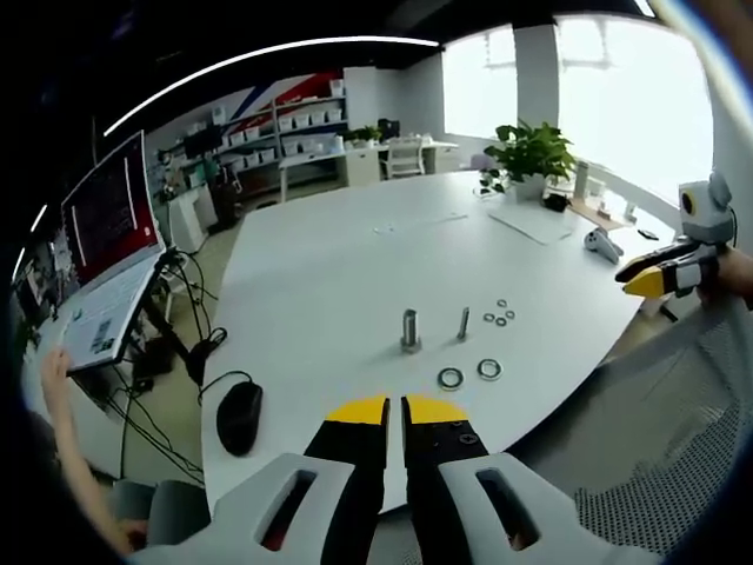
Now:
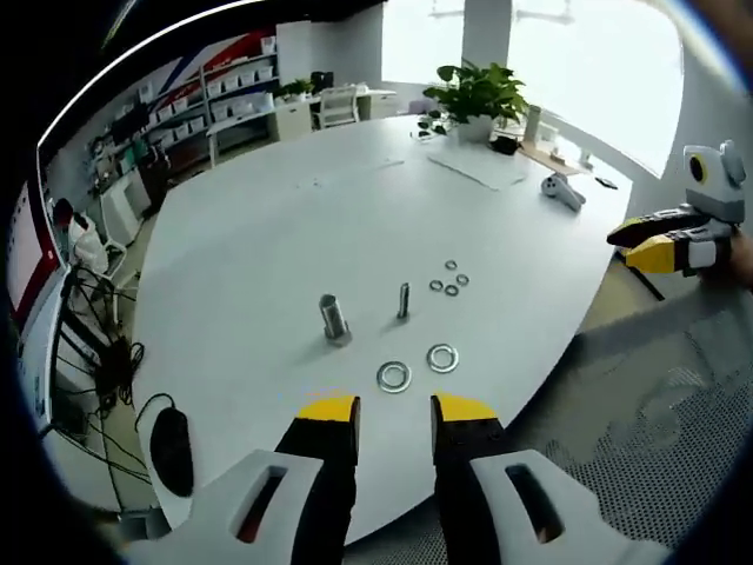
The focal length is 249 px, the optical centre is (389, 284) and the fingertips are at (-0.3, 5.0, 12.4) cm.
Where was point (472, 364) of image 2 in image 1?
[513, 376]
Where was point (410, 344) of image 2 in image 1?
[465, 357]
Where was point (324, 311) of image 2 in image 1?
[406, 320]
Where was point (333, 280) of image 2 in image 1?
[407, 305]
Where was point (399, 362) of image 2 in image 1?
[456, 369]
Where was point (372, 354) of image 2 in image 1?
[435, 362]
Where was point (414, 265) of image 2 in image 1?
[471, 299]
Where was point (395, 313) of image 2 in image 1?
[456, 334]
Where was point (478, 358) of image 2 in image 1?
[518, 372]
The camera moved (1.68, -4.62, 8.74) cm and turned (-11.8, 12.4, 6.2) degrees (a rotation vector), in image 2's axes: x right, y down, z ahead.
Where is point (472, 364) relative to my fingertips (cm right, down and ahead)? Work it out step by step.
Same point in image 1: (513, 376)
Lens distortion: too large to triangulate
Depth ≈ 26.8 cm
Right of the camera ≈ 9.7 cm
Down from the camera ≈ 9.3 cm
Offset = (right, down, depth) - fingertips = (9.7, 9.3, 26.8) - (-0.3, 5.0, 12.4) = (10.0, 4.3, 14.4) cm
If I closed now, would that point be between the fingertips? no
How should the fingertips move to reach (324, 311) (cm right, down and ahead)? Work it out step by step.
Same point in image 1: (406, 320)
Lens distortion: small
With the camera's turn undone = (406, 320) rotated by (11.8, -12.4, -6.2) degrees = (353, 269)
Parallax in y = 269 - 311 = -42 px
Pixels from centre = 269 - 284 = -15 px
Depth = (focal length · move down - pixels from centre · move ahead) / parallax = (249 · (-4.62) - (-15) · 8.74) / (-42) = (-1150.38 - (-131.1)) / (-42) = -1019.28 / (-42) = 24.3 cm
Right of the camera ≈ -6.5 cm
Down from the camera ≈ 2.7 cm
Offset = (right, down, depth) - fingertips = (-6.5, 2.7, 24.3) - (-0.3, 5.0, 12.4) = (-6.2, -2.3, 11.9) cm
If I closed now, would that point be between the fingertips? no
